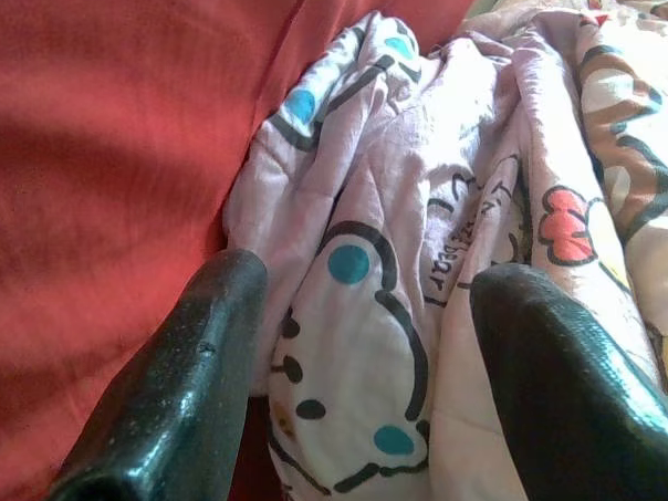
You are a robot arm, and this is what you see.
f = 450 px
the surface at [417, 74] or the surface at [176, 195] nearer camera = The surface at [176, 195].
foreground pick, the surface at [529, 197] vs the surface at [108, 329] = The surface at [108, 329].
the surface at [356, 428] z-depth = 0.317 m.
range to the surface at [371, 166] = 0.304 m.
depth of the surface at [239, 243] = 0.297 m.
